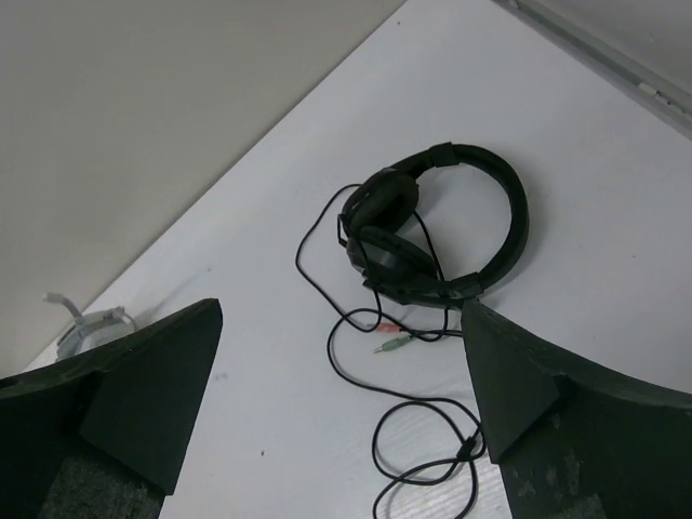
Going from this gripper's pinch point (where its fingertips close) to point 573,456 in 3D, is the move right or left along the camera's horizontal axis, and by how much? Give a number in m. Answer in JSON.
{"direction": "right", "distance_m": 0.044}

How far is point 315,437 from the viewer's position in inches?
17.57

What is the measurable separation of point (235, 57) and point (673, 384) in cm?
59.0

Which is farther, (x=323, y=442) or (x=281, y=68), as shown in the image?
(x=281, y=68)

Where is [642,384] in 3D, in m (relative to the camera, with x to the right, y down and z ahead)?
(0.053, 0.024, 0.078)

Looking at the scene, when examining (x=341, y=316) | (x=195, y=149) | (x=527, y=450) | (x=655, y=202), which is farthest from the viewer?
(x=195, y=149)

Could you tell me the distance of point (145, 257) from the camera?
74.3 cm

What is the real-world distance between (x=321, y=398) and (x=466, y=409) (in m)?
0.160

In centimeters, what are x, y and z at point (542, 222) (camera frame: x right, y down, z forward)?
(17.3, -3.2, 39.2)

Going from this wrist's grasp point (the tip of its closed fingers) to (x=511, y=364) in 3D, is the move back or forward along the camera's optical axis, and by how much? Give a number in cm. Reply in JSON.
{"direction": "back", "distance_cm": 4.8}

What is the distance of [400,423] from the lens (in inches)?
15.82

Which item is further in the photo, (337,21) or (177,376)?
(337,21)

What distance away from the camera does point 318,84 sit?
2.108ft

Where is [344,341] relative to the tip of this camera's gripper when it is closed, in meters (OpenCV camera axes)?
(-0.006, 0.074, 0.317)

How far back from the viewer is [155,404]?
101 mm

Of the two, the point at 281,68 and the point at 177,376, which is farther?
the point at 281,68

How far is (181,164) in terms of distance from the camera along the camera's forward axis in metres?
0.653

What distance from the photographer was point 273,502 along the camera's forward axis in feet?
1.467

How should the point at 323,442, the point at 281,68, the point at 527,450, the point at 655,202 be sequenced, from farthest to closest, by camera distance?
1. the point at 281,68
2. the point at 323,442
3. the point at 655,202
4. the point at 527,450

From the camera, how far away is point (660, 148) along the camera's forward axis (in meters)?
0.359

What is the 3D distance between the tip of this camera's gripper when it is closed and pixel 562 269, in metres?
0.289

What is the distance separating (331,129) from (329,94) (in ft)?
0.215

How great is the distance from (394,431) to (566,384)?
0.355m

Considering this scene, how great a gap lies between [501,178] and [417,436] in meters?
0.254

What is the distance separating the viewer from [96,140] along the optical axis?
57.0 centimetres

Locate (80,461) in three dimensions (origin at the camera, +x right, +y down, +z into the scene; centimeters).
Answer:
(-4.9, 3.7, 7.5)

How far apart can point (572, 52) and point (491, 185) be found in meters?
0.163
